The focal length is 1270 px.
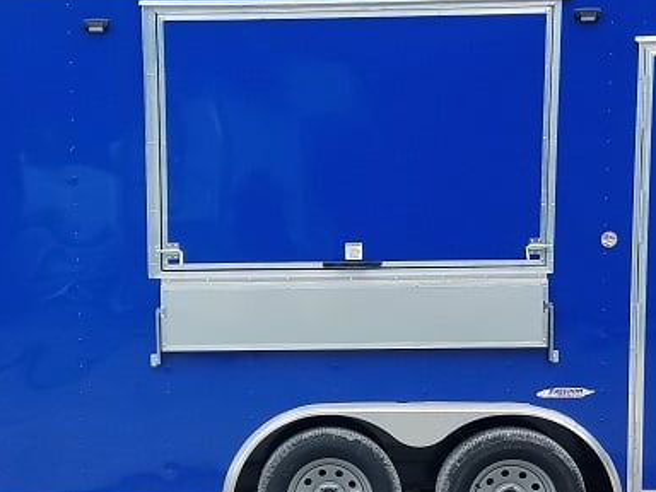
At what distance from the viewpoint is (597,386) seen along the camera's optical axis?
19.7 feet

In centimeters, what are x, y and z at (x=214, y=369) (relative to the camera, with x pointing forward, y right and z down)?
(596, -54, 58)

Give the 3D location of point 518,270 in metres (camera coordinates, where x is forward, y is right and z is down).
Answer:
(5.94, 0.88, 0.12)

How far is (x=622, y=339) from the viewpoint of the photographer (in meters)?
5.98

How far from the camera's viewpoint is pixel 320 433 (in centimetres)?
602

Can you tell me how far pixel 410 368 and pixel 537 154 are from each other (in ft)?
3.76

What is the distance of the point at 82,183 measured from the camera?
5.91 metres

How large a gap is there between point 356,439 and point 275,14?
79.6 inches

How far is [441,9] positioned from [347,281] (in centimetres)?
132

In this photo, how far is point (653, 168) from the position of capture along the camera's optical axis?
5.94m

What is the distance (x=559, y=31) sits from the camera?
592cm

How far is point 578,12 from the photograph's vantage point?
591cm

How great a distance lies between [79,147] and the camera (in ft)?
19.4

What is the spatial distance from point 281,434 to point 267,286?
753 mm

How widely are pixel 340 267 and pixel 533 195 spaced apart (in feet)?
3.10

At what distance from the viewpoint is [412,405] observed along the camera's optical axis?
600 centimetres

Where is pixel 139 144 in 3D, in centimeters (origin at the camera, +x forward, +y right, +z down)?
(590, -88, -47)
